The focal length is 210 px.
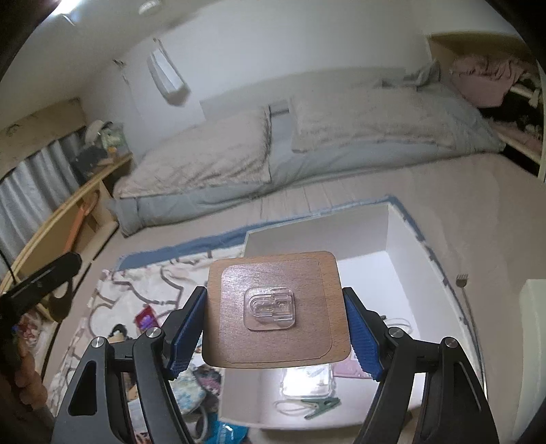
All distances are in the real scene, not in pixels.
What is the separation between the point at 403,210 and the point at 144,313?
0.67 metres

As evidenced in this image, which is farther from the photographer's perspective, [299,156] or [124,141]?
[124,141]

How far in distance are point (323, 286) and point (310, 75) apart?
3.452ft

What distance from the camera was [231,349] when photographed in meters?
0.09

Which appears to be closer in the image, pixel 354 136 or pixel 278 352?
pixel 278 352

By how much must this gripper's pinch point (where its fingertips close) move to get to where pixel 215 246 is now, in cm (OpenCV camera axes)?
(-13.8, -1.4, 37.4)

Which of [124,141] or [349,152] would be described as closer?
[349,152]

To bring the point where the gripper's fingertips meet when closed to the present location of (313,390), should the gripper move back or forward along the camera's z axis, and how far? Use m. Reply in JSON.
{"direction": "forward", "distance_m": 0.095}

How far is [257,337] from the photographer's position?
0.290 ft

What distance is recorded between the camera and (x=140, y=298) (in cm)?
41.6

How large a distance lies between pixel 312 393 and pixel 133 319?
1.281ft

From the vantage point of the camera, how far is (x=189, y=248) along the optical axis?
522 millimetres

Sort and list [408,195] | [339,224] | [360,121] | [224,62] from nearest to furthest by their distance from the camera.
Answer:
[339,224]
[408,195]
[360,121]
[224,62]

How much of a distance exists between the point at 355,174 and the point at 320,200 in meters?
0.18

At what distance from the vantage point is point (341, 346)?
0.08 metres

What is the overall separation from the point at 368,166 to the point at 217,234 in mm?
513

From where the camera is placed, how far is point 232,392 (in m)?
0.20

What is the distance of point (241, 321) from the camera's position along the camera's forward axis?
93 millimetres

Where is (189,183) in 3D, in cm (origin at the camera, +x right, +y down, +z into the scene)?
(-30.6, -20.2, 73.2)

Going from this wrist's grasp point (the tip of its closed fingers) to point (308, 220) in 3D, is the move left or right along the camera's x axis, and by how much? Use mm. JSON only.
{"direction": "right", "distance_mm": 55}

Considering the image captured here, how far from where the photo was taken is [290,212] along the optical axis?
0.56 metres

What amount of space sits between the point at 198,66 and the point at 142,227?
32.60 inches

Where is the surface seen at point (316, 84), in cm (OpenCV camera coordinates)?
(21.7, -72.8, 79.8)

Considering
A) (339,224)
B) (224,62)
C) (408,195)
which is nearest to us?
(339,224)

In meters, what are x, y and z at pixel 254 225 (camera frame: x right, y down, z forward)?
(-0.041, -0.030, 0.533)

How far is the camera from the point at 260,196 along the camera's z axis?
0.69 meters

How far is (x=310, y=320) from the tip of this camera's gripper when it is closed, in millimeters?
42
